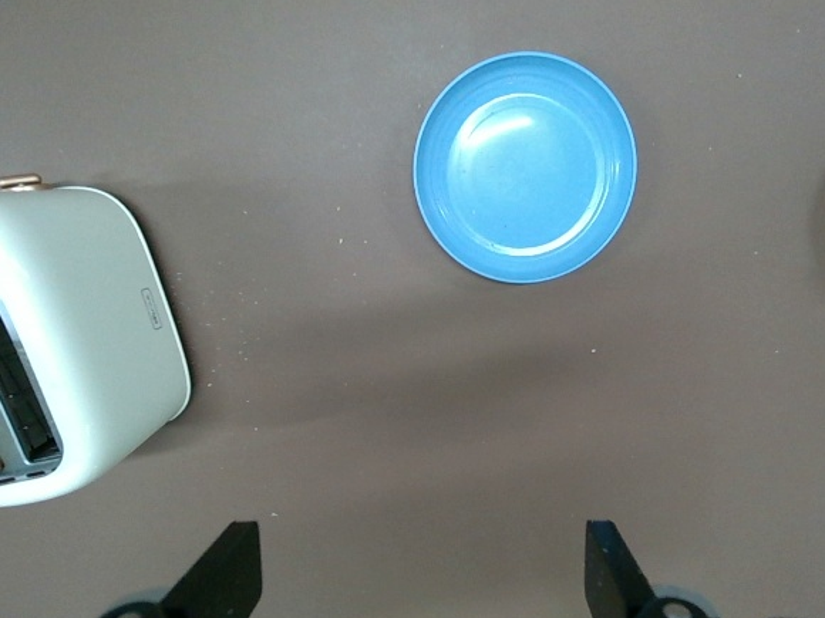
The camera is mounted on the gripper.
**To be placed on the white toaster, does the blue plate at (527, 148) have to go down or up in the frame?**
Down.

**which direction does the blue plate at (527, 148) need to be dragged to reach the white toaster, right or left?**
Left.

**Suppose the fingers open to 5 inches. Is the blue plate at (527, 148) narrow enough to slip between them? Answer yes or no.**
No.

